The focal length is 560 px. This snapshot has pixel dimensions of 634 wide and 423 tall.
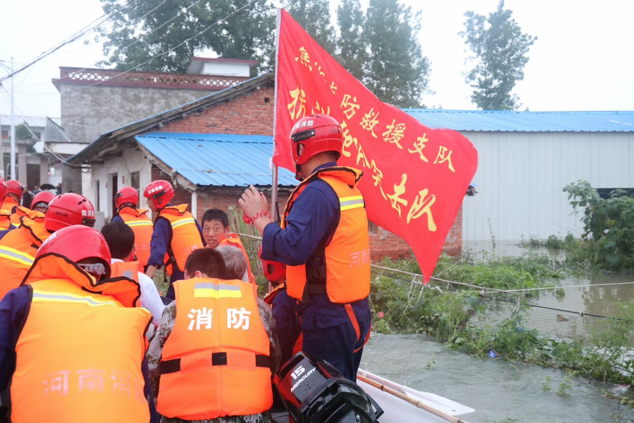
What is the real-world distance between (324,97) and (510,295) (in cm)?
677

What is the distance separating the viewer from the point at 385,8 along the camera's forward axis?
37.3m

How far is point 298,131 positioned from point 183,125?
45.9ft

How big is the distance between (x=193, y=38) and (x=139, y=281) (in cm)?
3346

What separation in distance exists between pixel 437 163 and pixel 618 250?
10669mm

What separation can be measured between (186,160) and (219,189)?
1.65 meters

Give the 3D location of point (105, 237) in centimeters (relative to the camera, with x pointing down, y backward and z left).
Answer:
(19, -403, 151)

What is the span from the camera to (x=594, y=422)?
4637mm

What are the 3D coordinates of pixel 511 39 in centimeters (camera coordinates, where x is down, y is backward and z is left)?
(-1211, -3969, -1371)

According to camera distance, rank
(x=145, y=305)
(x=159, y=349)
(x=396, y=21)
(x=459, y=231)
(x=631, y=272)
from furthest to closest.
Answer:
(x=396, y=21), (x=459, y=231), (x=631, y=272), (x=145, y=305), (x=159, y=349)

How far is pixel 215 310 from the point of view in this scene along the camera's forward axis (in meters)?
2.59

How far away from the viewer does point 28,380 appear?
1.88 metres

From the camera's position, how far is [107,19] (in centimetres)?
1407

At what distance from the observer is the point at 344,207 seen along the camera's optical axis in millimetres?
3004

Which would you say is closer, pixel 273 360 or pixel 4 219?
pixel 273 360

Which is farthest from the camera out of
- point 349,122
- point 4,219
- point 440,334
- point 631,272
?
point 631,272

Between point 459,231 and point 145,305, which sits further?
point 459,231

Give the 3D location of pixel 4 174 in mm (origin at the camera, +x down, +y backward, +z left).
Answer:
(-1790, -27219, 15142)

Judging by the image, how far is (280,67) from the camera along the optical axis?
4.39 metres

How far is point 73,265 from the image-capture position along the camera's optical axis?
6.73 ft

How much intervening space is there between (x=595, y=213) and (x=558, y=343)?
26.2 ft

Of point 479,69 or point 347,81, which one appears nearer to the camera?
point 347,81

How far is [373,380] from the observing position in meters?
3.79
